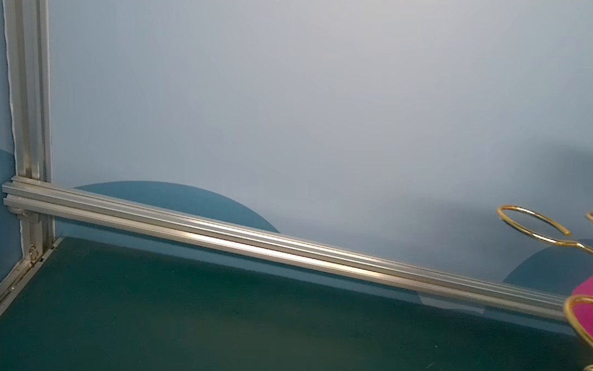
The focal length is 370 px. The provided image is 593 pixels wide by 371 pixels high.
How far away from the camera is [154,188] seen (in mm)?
545

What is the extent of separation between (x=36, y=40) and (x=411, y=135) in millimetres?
496

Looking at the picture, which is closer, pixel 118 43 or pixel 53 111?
pixel 118 43

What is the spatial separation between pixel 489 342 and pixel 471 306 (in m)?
0.057

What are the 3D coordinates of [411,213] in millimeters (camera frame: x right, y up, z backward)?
(179, -44, -590)

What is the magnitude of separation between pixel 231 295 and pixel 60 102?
13.33 inches

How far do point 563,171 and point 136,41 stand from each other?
627mm

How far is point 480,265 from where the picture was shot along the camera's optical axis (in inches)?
25.37

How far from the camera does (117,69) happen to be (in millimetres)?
473

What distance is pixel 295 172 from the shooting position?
546mm

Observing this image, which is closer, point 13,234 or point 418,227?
point 13,234

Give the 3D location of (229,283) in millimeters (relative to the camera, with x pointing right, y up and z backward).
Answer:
(-103, -140, -559)

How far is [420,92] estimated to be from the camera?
0.506 metres

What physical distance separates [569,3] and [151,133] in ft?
1.813

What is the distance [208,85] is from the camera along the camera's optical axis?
486 millimetres

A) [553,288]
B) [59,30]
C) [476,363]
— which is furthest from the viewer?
[553,288]

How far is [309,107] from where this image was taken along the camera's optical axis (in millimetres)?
506

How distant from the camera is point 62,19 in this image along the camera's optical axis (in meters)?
0.446

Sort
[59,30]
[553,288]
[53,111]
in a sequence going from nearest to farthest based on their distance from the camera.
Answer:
[59,30]
[53,111]
[553,288]

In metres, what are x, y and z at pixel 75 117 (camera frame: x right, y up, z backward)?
(-0.299, 0.084, -0.495)

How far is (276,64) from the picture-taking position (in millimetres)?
480

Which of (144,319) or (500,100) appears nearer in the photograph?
(144,319)

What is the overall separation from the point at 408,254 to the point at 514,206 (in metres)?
0.177
